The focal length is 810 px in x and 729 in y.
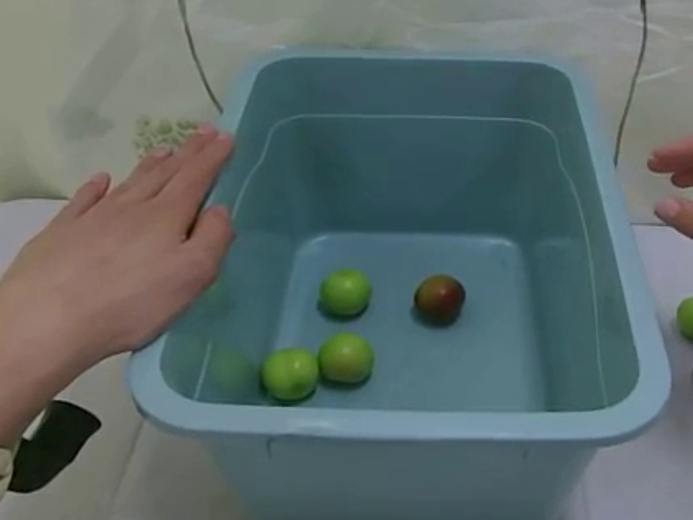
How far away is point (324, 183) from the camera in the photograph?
0.61 metres

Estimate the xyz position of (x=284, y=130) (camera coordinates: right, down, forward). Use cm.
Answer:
(-4.4, -10.4, 58.4)

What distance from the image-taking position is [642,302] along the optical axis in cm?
36.5

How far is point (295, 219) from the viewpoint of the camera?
0.62 metres

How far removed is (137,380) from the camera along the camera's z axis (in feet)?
1.15

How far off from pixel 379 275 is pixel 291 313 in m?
0.07

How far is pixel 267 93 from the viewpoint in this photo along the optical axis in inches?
20.37

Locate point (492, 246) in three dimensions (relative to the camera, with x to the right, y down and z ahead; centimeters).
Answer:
(11.3, -1.1, 62.0)

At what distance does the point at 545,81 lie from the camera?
528 millimetres

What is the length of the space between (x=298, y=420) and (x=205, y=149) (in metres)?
0.19

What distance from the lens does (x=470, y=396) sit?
52.0 cm

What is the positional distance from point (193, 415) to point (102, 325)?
54 mm

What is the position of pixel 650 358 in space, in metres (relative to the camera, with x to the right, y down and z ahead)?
(0.129, 0.047, 0.340)

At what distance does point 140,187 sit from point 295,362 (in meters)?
0.16

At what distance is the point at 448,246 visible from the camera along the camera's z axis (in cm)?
62.5

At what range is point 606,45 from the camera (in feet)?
1.78
